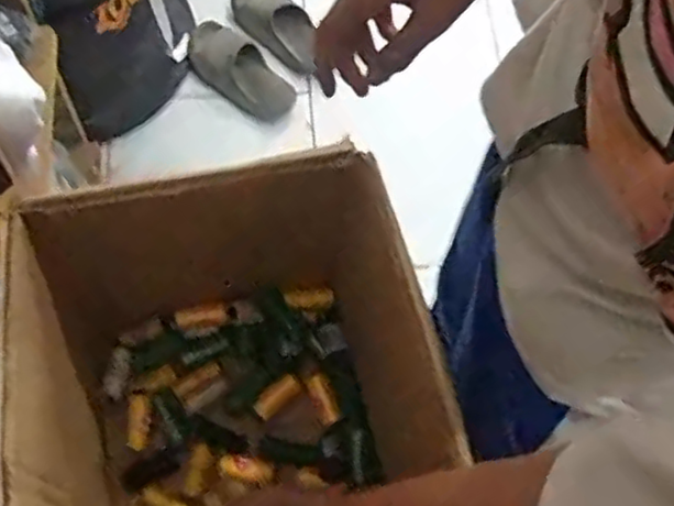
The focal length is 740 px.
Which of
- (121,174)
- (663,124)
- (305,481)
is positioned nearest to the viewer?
(663,124)

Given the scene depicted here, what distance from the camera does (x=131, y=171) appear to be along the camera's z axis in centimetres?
141.9

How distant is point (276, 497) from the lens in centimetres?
69.2

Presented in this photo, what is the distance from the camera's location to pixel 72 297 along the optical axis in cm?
71.5

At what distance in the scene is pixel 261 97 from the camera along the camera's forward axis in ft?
4.991

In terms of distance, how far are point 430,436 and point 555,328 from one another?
0.274m

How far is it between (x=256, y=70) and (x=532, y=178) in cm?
112.8

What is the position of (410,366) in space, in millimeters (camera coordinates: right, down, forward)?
(74, 116, 748)

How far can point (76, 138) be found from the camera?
4.553ft

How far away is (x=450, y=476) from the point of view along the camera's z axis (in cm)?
69.0

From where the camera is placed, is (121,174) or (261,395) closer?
(261,395)

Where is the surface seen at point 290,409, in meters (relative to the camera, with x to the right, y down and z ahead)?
(-0.047, 0.158, 0.731)

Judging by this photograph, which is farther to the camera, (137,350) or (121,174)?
(121,174)

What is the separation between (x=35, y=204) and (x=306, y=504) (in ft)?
1.219

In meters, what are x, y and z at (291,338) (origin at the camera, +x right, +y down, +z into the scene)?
(-0.047, 0.089, 0.756)

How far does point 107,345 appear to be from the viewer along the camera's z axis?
28.35 inches

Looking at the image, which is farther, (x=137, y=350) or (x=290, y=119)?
(x=290, y=119)

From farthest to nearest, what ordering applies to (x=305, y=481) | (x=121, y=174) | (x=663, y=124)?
(x=121, y=174) > (x=305, y=481) > (x=663, y=124)

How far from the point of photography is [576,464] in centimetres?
29.6

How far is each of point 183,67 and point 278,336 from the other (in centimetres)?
93.4

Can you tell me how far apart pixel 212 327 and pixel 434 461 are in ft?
0.846

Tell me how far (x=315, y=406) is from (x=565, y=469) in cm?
45.4

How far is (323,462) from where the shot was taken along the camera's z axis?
0.711 meters
